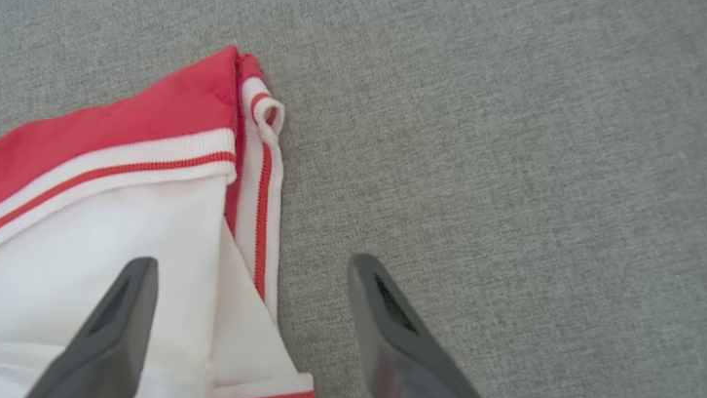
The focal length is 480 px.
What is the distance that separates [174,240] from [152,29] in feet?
0.283

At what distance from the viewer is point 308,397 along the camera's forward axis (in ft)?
0.461

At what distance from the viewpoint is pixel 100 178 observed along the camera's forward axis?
15.0 centimetres

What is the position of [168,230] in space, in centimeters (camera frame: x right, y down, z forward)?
(-6.0, 1.0, 14.9)

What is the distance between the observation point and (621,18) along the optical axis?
0.572 ft

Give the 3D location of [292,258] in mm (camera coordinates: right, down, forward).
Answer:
(-20, 20, 156)

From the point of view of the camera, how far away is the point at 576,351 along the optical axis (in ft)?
0.491

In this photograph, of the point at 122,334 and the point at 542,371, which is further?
the point at 542,371

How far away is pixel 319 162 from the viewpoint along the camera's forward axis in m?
0.163

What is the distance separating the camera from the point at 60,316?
0.478 ft

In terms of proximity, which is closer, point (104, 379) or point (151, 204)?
point (104, 379)

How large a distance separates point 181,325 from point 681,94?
6.72 inches

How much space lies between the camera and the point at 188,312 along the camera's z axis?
0.143 m

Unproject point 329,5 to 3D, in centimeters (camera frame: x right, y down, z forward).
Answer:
(-0.9, -6.8, 17.8)

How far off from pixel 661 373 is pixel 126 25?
0.708 ft

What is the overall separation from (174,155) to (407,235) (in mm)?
79

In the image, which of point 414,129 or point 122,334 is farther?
point 414,129

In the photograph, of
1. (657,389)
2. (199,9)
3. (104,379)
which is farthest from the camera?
(199,9)

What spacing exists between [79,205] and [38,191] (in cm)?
1.6

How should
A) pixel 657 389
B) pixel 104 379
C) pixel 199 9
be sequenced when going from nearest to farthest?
pixel 104 379
pixel 657 389
pixel 199 9

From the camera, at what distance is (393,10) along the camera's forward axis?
6.94 inches

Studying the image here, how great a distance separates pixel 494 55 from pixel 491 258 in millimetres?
67

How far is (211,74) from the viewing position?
162mm
